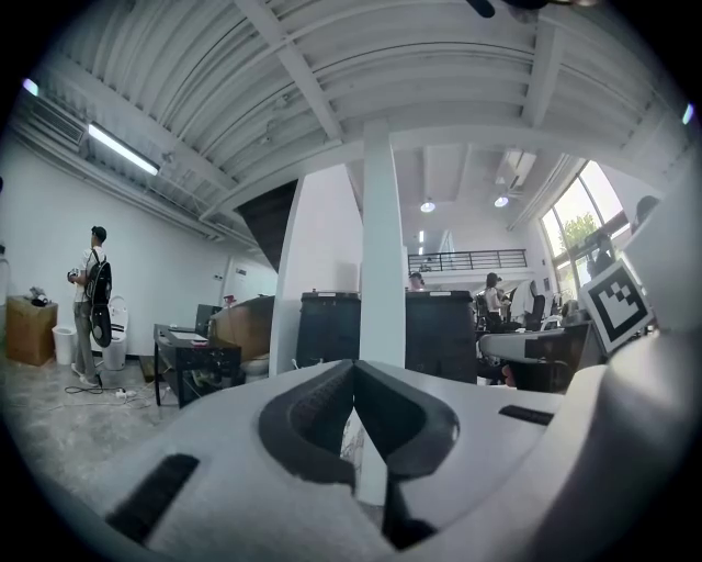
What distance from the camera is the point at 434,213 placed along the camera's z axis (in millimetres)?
5488

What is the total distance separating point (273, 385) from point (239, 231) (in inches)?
152.41

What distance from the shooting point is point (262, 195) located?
2.151 m

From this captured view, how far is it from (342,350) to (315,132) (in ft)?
6.902

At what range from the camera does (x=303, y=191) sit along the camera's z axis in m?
1.682

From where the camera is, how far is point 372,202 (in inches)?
38.35

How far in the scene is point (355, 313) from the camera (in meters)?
1.178

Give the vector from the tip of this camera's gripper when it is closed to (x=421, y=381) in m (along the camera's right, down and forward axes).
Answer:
(0.029, 0.000, -0.035)

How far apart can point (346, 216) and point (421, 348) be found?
2.592 metres

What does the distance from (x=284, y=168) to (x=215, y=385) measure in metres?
2.417

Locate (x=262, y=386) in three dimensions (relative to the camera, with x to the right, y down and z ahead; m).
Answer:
(-0.044, 0.054, 0.068)

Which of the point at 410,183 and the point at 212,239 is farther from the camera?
the point at 410,183

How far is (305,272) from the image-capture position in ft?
5.455

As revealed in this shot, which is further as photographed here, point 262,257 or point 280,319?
point 262,257

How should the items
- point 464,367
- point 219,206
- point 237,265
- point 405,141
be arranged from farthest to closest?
point 237,265 > point 219,206 > point 405,141 > point 464,367

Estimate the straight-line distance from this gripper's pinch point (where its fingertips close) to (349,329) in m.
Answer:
1.075

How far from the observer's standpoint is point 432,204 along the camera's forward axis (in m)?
5.190

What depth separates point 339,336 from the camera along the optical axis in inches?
44.45

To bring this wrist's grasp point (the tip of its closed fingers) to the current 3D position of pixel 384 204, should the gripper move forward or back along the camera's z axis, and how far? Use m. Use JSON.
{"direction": "forward", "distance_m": 0.832}

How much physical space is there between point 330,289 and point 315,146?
5.522ft

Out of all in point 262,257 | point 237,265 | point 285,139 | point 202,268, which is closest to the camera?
point 285,139

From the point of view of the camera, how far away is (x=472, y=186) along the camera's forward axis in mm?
4270

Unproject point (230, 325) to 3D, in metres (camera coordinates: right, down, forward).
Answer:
(-0.994, 0.382, 1.164)

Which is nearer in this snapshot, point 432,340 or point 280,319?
point 432,340

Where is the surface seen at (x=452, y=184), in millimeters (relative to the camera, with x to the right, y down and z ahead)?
(3253, -3045, 4427)

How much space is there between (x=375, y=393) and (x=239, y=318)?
59.82 inches

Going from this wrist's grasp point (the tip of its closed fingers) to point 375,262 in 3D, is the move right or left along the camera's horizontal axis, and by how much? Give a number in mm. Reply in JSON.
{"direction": "right", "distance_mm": 121}
